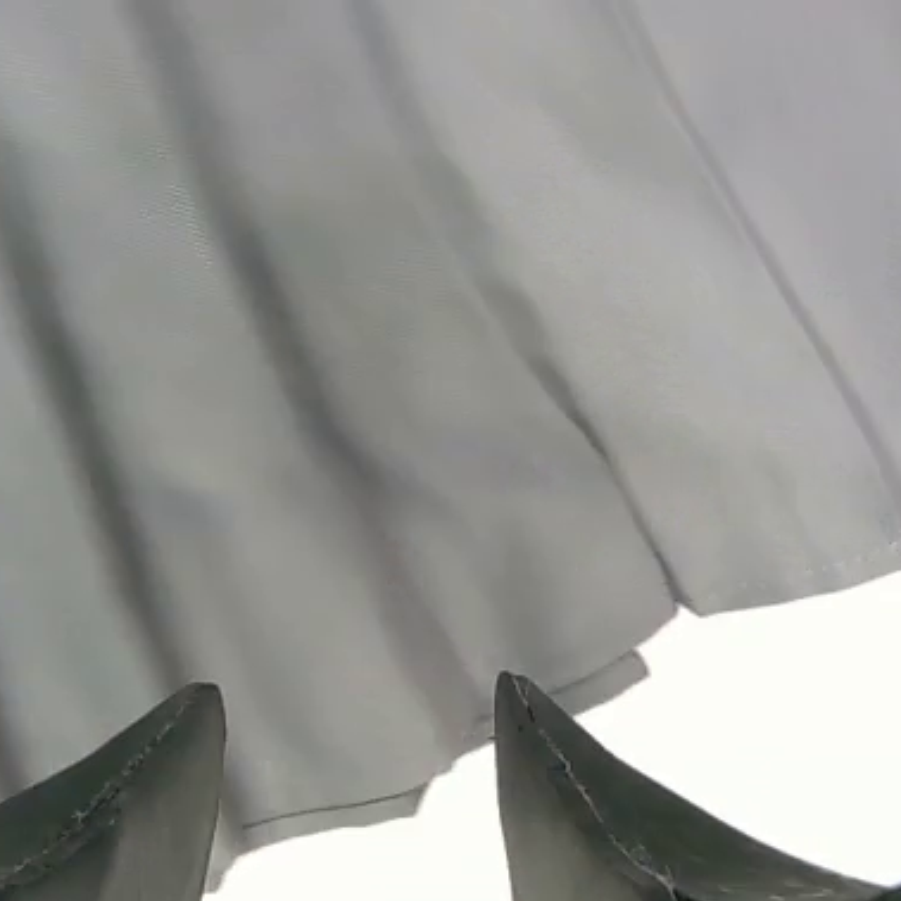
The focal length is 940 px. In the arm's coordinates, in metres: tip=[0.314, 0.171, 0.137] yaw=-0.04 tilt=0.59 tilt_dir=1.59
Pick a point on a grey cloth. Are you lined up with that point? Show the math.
Grey cloth: at (341, 362)
Going straight down, the gripper lands at: (387, 530)
Offset right in the picture: about -0.011 m
Offset up in the picture: about 0.046 m
Picture right, in the arm's axes = (cos(yaw), sin(yaw)) = (cos(-0.04), sin(-0.04)) = (0.999, -0.040)
Picture up, in the arm's axes = (-sin(yaw), cos(yaw)) = (0.040, 0.999)
Move = offset right * picture right + offset up * picture up = -0.011 * (0.999, -0.040) + 0.046 * (0.040, 0.999) = (-0.009, 0.046) m
Target = tip + move = (0.314, 0.171) + (-0.009, 0.046) = (0.305, 0.217) m
Length of the move = sqrt((-0.009)^2 + 0.046^2) = 0.047 m
Lined up (within 0.02 m)? 0.047 >= 0.02, so no
